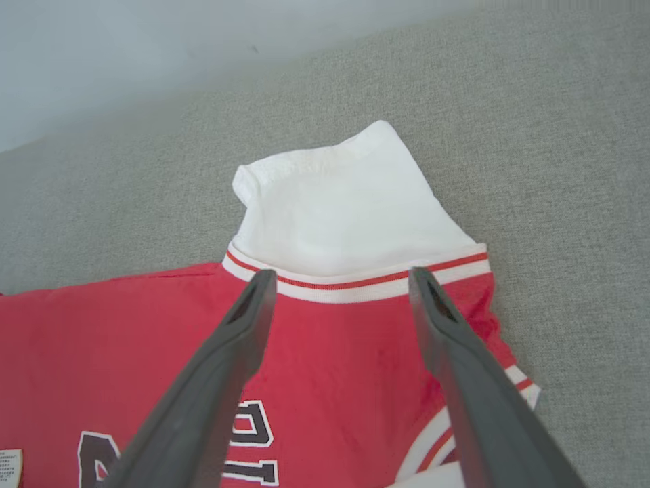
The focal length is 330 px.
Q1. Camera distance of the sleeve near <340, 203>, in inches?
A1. 8.4 inches

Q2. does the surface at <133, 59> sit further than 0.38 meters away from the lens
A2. Yes

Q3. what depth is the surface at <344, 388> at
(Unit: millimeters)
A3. 180 millimeters

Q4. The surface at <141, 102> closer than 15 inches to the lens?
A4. No

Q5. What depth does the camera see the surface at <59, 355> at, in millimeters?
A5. 269 millimeters

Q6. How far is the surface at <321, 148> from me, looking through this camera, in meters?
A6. 0.231 meters

